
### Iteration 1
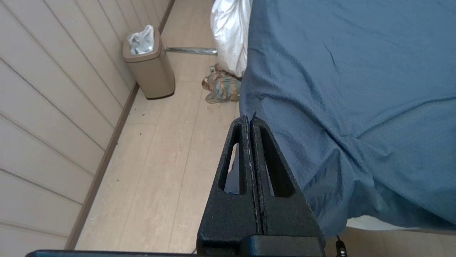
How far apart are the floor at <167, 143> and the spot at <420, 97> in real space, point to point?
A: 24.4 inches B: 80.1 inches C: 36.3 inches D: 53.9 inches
C

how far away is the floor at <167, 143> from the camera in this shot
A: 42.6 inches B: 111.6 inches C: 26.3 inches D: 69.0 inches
A


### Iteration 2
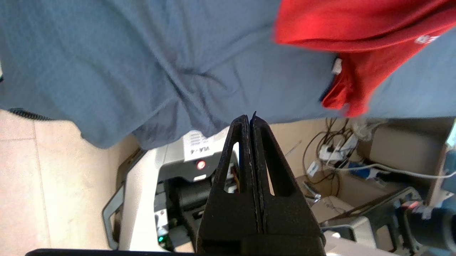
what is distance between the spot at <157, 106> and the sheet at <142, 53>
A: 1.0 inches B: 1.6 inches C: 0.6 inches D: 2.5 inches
D

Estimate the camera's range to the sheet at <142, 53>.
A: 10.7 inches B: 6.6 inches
A

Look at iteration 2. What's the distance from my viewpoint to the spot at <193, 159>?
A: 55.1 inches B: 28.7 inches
B


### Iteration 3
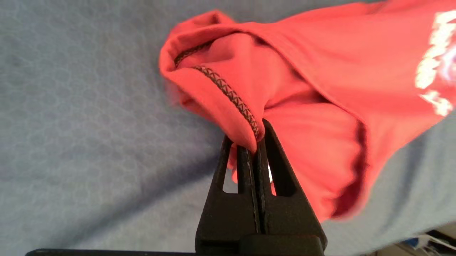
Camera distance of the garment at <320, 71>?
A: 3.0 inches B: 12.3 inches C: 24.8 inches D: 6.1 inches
D

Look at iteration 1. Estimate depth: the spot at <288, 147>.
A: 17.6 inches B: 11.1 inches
A


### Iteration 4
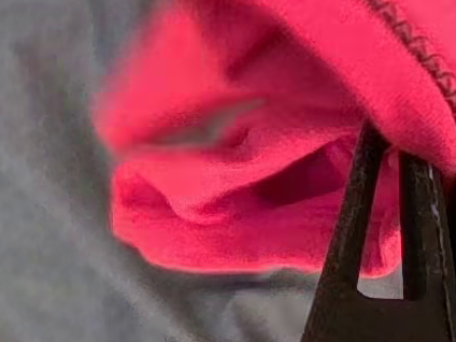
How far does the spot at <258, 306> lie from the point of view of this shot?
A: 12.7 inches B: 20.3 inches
A


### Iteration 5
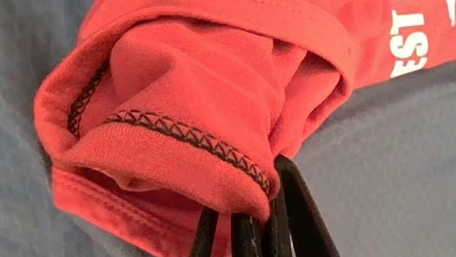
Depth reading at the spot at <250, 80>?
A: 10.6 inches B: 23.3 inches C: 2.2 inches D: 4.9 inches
D

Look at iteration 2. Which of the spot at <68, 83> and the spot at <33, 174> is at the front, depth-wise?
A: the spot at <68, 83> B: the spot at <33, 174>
A

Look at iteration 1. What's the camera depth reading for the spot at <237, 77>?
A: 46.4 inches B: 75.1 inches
A

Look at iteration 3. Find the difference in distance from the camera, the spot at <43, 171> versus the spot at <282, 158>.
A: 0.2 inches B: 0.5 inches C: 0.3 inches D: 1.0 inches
D

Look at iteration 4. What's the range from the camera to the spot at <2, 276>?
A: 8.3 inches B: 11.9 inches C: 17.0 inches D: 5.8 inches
B

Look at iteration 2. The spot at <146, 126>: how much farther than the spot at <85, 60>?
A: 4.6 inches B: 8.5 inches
A

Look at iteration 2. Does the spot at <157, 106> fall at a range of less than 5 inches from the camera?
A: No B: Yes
A

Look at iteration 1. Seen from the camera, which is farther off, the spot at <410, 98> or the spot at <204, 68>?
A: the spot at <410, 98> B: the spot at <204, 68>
B

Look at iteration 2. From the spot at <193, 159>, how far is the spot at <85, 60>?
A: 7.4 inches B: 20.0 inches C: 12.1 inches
B

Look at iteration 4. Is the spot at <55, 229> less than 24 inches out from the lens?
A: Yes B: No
A

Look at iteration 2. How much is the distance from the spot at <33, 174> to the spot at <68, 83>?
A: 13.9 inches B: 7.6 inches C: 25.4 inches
C

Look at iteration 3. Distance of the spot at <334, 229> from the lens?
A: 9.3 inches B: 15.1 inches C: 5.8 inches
A

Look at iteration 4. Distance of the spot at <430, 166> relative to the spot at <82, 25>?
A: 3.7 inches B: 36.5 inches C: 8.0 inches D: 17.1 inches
C

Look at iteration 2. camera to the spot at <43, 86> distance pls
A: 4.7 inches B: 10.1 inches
B

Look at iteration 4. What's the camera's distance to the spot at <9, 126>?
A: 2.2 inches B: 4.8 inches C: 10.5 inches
C

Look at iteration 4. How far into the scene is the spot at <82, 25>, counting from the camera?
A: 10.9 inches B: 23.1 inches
A

